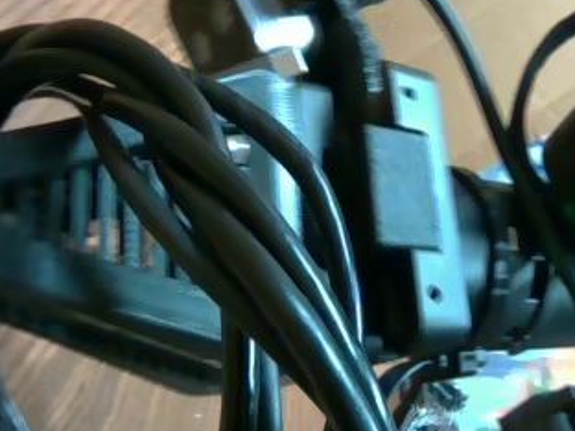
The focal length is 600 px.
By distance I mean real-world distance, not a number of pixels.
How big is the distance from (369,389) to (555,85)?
850 mm

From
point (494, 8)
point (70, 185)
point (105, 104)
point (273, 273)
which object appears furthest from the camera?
point (494, 8)

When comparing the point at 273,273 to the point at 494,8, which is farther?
the point at 494,8

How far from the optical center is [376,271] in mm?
124

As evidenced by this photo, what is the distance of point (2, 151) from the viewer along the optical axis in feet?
0.409

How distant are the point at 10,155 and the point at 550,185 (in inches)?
5.28

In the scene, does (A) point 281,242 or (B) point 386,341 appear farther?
(B) point 386,341

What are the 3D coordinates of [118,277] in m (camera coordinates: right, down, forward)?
(-0.031, 0.012, 0.119)

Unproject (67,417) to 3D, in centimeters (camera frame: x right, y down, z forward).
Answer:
(-9.4, 8.8, 27.8)

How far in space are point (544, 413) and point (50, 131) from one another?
0.400 metres

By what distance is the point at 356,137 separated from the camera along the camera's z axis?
0.438 feet

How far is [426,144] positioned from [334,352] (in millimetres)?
68

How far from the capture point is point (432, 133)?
0.434 feet

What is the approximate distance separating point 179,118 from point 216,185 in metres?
0.015

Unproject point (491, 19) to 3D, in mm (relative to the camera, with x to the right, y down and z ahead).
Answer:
(278, -269, 795)

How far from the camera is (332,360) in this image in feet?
0.248

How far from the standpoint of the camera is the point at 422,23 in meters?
0.803

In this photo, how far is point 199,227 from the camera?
3.39 inches

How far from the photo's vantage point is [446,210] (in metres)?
0.125

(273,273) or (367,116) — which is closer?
(273,273)

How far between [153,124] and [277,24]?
85 mm

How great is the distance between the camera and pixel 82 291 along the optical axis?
4.61 inches

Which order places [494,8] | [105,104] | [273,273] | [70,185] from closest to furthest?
[273,273], [105,104], [70,185], [494,8]
